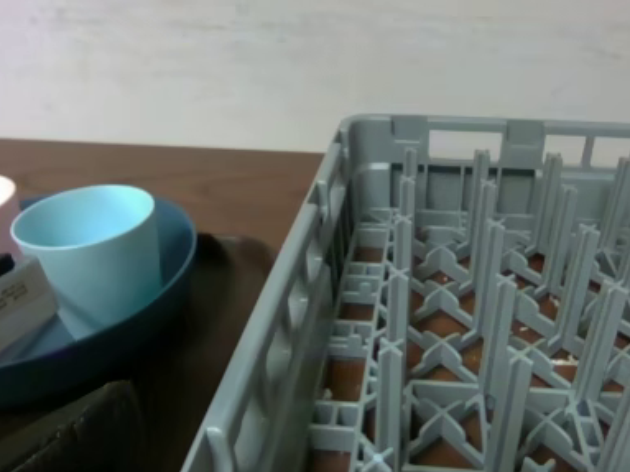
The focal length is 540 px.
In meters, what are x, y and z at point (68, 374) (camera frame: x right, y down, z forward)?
(-0.132, 0.075, 0.310)

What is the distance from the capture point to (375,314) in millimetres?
345

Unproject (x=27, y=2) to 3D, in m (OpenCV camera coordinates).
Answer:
(-0.304, -0.251, 0.613)

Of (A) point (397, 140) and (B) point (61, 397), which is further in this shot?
(A) point (397, 140)

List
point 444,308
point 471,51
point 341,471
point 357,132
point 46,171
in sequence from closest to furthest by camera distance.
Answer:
point 341,471
point 444,308
point 357,132
point 471,51
point 46,171

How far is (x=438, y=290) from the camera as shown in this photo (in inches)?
14.44

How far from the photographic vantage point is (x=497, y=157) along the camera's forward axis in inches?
17.22

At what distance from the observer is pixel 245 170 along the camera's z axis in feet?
1.96

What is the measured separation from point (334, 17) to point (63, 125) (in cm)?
36.0

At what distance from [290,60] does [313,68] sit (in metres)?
0.03

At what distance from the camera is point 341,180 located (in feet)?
1.26

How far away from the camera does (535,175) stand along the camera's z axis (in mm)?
424

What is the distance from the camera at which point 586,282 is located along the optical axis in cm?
31.2

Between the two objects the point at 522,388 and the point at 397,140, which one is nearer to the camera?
the point at 522,388

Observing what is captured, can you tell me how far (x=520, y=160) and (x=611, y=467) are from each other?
257 mm

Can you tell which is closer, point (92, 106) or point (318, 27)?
point (318, 27)

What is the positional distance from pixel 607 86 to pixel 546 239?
21.2 cm

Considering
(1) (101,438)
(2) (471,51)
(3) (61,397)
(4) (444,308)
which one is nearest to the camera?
(1) (101,438)

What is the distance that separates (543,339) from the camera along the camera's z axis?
0.33 m

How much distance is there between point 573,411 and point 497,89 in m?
0.37

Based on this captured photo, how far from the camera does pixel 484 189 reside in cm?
36.1

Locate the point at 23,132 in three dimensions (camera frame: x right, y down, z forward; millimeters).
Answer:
(-350, -127, 700)

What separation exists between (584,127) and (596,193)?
0.195 ft
